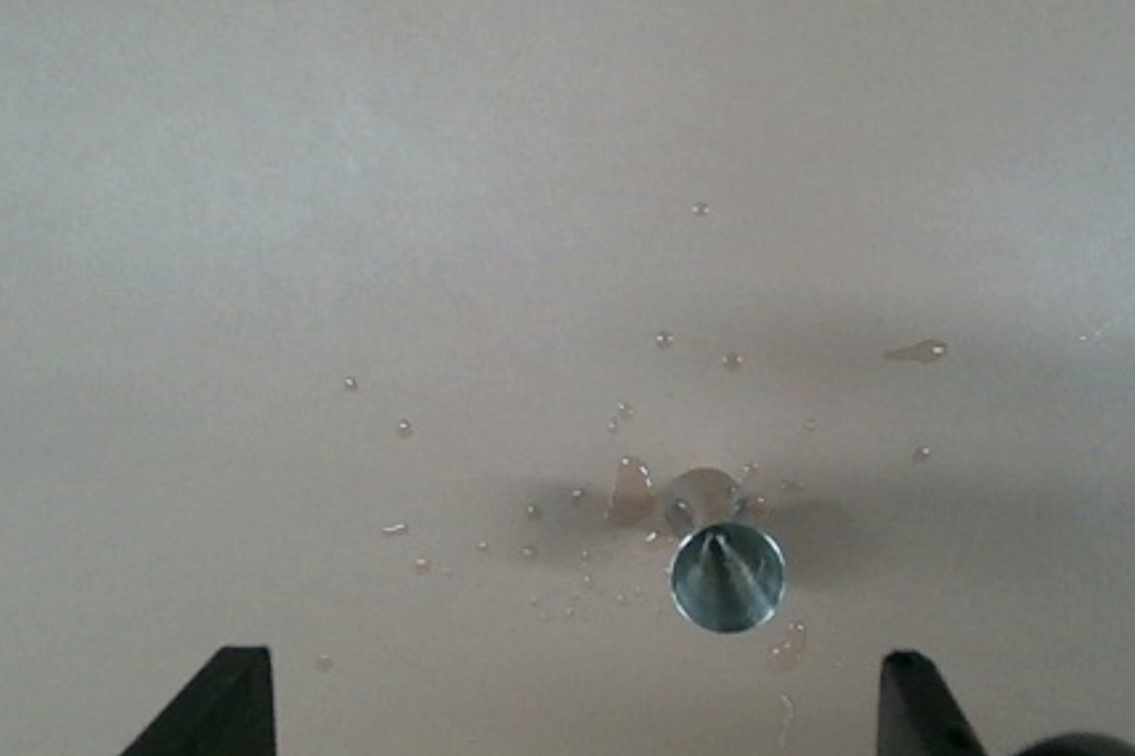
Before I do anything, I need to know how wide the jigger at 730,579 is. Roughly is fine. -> 48mm
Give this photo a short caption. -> A shiny metal cone-shaped cup seen from above, between two dark gripper fingers.
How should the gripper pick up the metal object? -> Close the fingers gently around its sides and keep it upright, in case there is liquid inside.
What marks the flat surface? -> It is dotted with scattered clear droplets and a few small smears of liquid.
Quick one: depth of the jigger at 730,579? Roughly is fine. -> 430mm
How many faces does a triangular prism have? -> A triangular prism has five faces: two triangles and three quadrilaterals.
